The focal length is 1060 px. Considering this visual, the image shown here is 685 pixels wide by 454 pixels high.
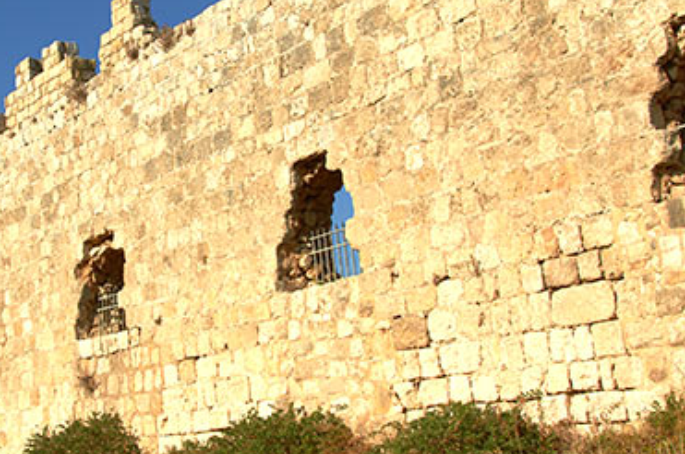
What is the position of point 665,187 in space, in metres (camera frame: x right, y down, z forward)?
(1.90, -0.24, 6.57)

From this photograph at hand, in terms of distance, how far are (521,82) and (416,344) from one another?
196cm

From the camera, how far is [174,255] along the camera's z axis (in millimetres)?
9832

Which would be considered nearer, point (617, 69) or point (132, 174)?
point (617, 69)

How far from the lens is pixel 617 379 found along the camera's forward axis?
6552 millimetres

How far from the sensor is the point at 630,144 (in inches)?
261

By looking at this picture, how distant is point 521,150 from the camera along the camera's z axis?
23.5ft

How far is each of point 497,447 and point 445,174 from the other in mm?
2004

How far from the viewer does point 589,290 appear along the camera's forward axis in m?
6.75

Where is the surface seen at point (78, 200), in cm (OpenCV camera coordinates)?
(-287, -29, 1125)

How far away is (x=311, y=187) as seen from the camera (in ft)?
29.1

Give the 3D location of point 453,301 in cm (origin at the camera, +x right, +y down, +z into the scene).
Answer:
(76, 52, 747)

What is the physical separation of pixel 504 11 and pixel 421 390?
8.76 ft

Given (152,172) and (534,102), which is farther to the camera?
(152,172)

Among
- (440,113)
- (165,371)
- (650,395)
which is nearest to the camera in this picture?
(650,395)

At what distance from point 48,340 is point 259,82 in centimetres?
433

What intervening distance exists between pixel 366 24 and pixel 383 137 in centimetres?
91

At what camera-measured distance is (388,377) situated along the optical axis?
7.81 meters

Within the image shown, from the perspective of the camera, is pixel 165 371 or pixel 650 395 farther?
pixel 165 371

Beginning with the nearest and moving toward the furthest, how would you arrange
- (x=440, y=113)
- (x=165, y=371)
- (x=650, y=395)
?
(x=650, y=395) < (x=440, y=113) < (x=165, y=371)

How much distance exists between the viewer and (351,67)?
27.3 ft

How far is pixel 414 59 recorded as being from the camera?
7.85 metres

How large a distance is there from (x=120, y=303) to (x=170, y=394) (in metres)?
1.25
